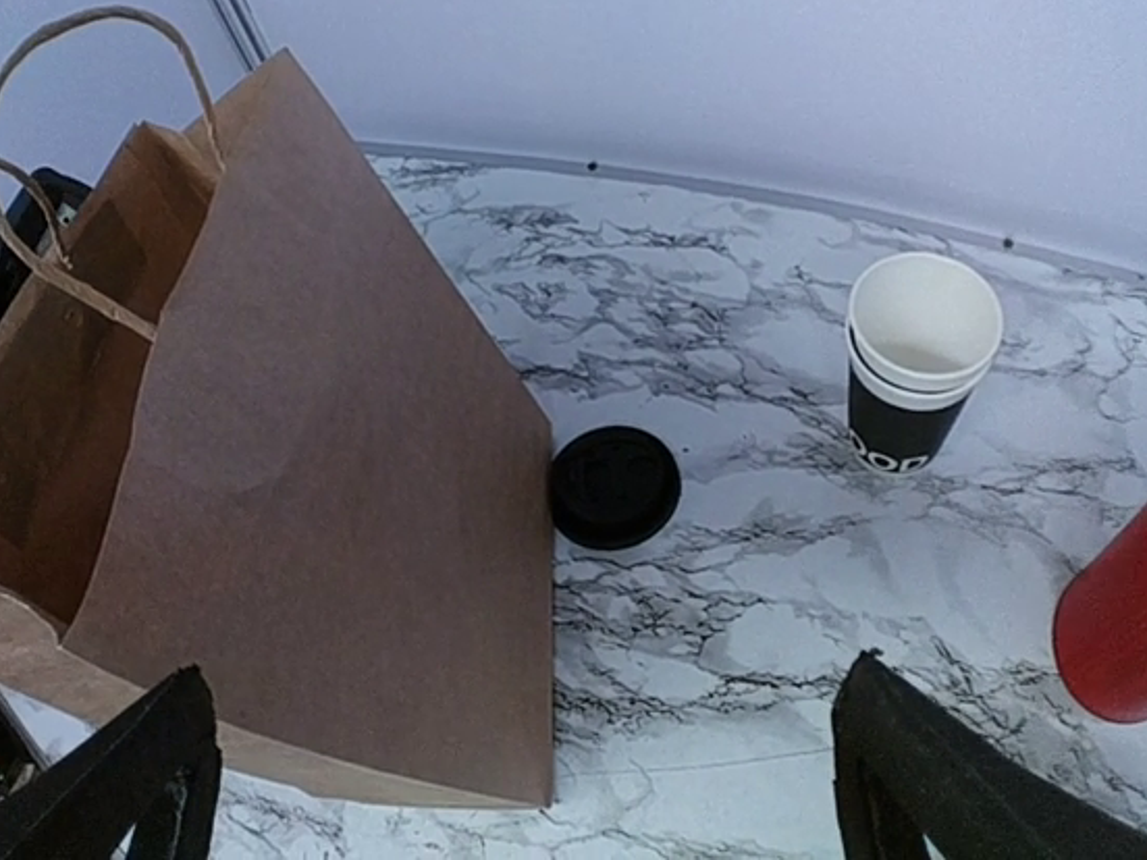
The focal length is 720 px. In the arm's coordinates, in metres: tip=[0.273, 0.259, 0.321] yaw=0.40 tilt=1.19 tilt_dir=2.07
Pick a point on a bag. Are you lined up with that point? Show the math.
Bag: at (283, 495)
Going straight down, the gripper lands at: (669, 827)
Offset right in the picture ~ -0.085 m
Offset up in the picture ~ 0.079 m
Picture right, in the arm's axes = (cos(yaw), sin(yaw)) = (cos(0.40), sin(0.40)) = (0.921, 0.389)
Picture up, in the arm's axes = (-sin(yaw), cos(yaw)) = (-0.389, 0.921)
Move = offset right * picture right + offset up * picture up = -0.085 * (0.921, 0.389) + 0.079 * (-0.389, 0.921) = (-0.109, 0.040) m
Goal = tip + move = (0.273, 0.259) + (-0.109, 0.040) = (0.164, 0.299) m
Distance to move = sqrt((-0.109)**2 + 0.040**2) = 0.116 m
Lined up (within 0.02 m)? 0.116 >= 0.02, so no
